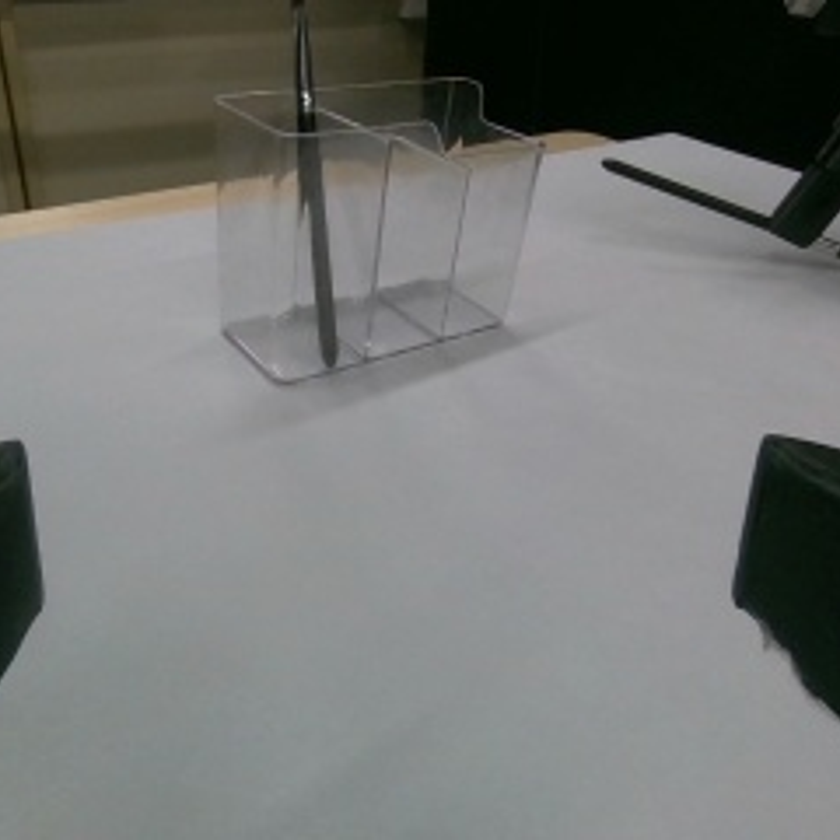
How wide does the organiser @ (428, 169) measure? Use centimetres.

Somewhere near 13.2 centimetres.

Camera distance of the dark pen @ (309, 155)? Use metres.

That's 0.257 metres.

